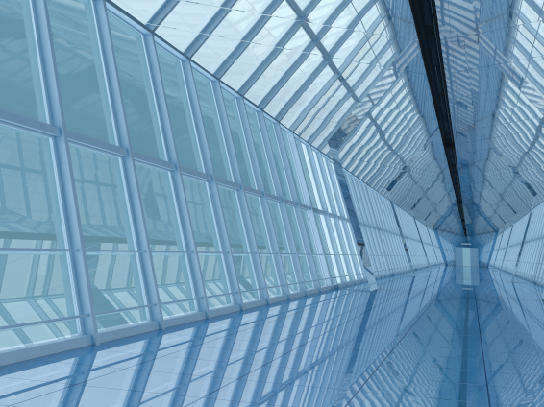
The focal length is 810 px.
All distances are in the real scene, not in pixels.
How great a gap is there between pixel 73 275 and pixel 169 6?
13.2ft

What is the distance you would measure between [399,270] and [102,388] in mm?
37950

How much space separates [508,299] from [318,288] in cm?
545

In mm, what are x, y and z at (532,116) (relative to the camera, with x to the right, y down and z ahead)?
(5325, -1781, 16904)

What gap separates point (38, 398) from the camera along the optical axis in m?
6.03

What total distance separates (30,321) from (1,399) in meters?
31.0

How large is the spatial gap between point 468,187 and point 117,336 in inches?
967

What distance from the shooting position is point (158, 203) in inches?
1212

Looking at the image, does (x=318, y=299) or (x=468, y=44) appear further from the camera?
(x=318, y=299)

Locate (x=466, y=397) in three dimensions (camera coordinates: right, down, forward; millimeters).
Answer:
(1539, 1477, 7133)

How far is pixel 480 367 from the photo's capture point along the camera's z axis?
9105mm

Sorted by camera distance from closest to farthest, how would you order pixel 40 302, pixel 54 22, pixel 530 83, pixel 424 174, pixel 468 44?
pixel 468 44
pixel 530 83
pixel 424 174
pixel 40 302
pixel 54 22

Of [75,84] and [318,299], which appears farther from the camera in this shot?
[75,84]

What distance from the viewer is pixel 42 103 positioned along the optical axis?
37.8 meters

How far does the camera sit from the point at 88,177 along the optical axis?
1336 inches

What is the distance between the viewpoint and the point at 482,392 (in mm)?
7474

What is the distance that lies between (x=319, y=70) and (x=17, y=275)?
2619 cm

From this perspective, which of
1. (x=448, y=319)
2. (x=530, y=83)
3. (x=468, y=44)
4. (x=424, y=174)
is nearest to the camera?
(x=468, y=44)

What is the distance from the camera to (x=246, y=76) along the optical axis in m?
16.0

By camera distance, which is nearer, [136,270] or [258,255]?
[258,255]

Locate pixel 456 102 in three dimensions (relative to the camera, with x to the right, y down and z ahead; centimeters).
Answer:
(314, -172, 1401)

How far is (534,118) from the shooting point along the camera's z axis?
56.4 ft

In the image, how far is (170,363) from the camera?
8089 millimetres
